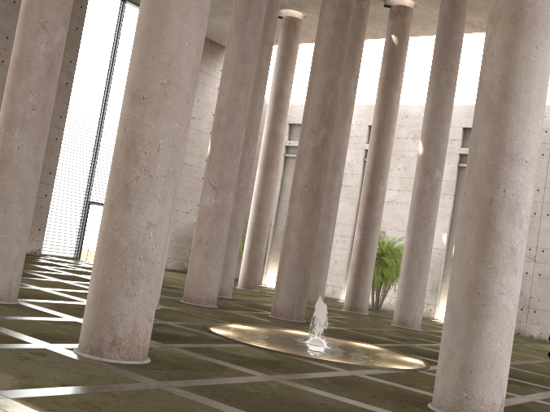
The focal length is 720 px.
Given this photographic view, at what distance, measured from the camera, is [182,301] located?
55.5ft

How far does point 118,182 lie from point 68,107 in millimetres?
20292

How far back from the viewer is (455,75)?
2083cm

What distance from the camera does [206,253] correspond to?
1676cm

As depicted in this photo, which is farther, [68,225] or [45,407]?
[68,225]

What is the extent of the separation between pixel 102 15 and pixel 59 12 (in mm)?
16931

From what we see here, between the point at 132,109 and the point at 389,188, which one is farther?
the point at 389,188

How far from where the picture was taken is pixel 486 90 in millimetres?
8456

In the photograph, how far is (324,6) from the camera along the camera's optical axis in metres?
17.3

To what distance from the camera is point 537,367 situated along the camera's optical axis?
49.8 feet

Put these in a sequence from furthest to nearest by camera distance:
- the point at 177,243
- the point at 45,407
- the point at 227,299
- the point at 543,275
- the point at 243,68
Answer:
the point at 177,243, the point at 543,275, the point at 227,299, the point at 243,68, the point at 45,407

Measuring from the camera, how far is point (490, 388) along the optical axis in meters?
8.03

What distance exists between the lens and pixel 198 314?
1476 centimetres

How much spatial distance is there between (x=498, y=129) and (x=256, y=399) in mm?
4060

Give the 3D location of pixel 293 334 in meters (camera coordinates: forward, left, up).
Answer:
(13.86, -0.35, -2.47)

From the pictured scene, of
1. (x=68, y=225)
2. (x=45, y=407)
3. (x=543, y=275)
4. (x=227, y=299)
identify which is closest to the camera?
(x=45, y=407)

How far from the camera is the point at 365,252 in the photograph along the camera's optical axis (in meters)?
23.4

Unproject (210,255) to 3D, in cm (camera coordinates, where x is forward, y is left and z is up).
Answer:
(1678, 150, -115)

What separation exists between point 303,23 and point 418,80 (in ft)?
16.9

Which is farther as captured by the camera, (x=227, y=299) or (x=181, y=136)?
(x=227, y=299)

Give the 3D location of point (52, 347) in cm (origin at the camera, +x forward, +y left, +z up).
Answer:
(826, 255, -162)

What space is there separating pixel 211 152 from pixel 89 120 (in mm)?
12567

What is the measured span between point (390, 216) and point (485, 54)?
66.9 ft
